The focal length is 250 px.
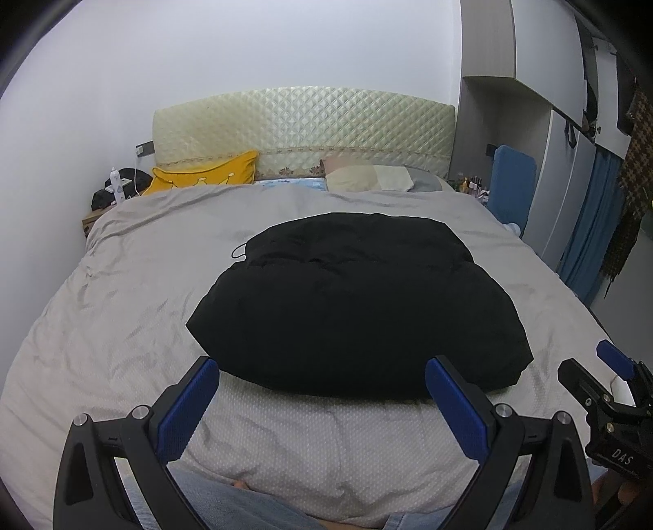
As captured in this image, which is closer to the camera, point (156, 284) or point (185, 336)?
point (185, 336)

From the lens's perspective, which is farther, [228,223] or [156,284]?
[228,223]

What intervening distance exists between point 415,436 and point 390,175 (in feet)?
3.534

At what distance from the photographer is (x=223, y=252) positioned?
2.051 ft

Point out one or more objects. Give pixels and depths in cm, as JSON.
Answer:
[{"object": "blue padded board", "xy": [510, 179], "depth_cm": 91.2}, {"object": "black puffy jacket", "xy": [351, 302], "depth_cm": 28.0}, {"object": "quilted headboard", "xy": [301, 121], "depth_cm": 109.7}, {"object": "yellow pillow", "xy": [204, 175], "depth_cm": 106.0}, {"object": "grey duvet", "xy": [122, 310], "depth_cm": 44.5}]

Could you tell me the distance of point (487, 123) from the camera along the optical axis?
1.091 meters

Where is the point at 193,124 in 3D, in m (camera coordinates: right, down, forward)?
(-0.696, -0.861, 1.013)

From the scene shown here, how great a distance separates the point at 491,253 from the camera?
0.666m

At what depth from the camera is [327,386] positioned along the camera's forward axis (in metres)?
0.280

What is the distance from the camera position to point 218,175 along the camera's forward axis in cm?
104.5

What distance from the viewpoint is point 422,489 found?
0.213 metres

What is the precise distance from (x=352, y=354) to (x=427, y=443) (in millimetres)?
175

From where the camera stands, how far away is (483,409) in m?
0.065

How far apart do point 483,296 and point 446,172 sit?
1.317m

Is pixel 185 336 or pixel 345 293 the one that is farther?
pixel 185 336

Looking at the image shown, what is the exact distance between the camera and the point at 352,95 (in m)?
1.020

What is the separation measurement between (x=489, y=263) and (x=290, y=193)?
721mm

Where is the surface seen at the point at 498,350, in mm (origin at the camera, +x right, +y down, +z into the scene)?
(248, 94, 284)
